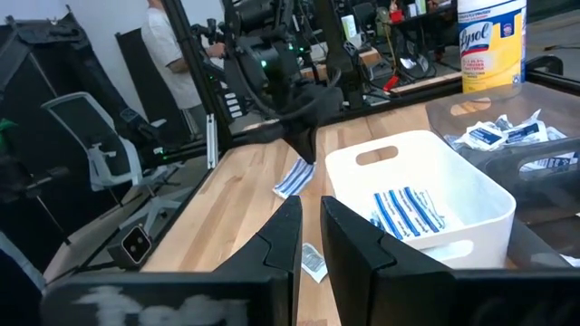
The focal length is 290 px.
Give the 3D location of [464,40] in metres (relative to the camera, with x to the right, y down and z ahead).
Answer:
(0.354, -0.245, 0.589)

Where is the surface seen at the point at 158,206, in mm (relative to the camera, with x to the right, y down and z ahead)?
(-1091, 367, 2458)

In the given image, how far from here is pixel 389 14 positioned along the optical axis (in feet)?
11.550

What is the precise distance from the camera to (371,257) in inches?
2.55

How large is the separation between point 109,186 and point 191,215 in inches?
76.91

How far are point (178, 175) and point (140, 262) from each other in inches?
110.60

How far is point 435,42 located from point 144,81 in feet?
11.597

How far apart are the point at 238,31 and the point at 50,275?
8.861 feet

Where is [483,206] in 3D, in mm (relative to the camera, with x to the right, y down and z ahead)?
(180, 41, 270)

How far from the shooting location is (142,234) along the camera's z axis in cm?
44.6

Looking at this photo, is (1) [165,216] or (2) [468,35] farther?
(1) [165,216]

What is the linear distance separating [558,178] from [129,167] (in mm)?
2217

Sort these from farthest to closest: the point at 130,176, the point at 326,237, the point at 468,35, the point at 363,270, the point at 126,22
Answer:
the point at 126,22 → the point at 130,176 → the point at 468,35 → the point at 326,237 → the point at 363,270

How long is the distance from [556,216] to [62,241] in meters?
3.216

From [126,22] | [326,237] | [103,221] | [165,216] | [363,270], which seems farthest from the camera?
[126,22]

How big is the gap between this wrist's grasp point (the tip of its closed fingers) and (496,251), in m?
0.196

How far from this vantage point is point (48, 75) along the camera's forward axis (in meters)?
2.509

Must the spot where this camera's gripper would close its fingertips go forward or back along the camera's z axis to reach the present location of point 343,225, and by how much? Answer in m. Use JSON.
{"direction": "back", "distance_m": 0.028}

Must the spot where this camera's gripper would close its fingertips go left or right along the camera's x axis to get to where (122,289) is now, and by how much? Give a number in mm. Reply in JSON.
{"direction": "left", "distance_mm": 29}

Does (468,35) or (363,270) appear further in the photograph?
(468,35)

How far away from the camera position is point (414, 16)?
3460mm

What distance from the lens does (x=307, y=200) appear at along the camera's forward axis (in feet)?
1.531

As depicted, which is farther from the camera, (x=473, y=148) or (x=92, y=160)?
(x=92, y=160)

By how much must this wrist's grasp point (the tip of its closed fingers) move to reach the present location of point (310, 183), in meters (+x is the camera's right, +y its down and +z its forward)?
(0.027, 0.018, 0.403)

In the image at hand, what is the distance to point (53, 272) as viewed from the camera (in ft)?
7.344

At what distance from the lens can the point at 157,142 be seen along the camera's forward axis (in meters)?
0.863

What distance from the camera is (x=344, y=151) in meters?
0.396
